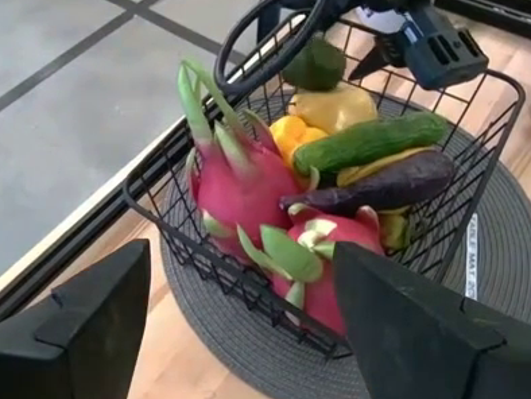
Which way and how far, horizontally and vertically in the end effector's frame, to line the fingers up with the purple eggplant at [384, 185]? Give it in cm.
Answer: 12.8 centimeters to the right / 6.3 centimeters down
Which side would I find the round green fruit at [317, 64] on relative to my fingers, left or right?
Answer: Right
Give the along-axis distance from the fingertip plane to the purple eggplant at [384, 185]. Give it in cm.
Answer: 23.1 centimeters
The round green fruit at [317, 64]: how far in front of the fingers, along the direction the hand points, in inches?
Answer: 13.3 inches
